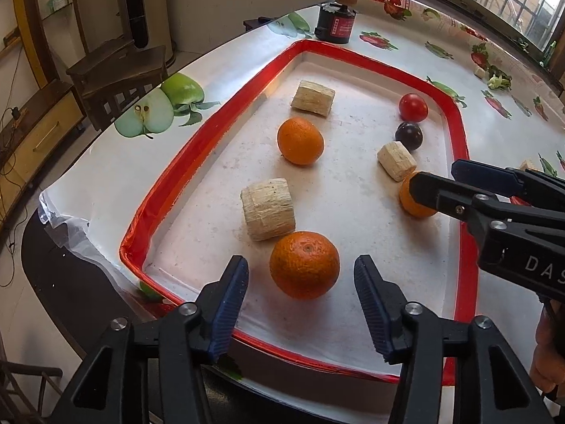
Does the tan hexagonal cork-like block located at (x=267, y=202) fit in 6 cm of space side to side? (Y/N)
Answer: Y
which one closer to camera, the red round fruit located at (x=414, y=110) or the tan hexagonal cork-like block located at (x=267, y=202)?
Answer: the tan hexagonal cork-like block
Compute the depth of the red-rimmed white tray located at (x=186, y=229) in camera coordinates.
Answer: ~15 cm
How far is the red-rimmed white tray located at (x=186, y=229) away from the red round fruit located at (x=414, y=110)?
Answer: ~23 cm
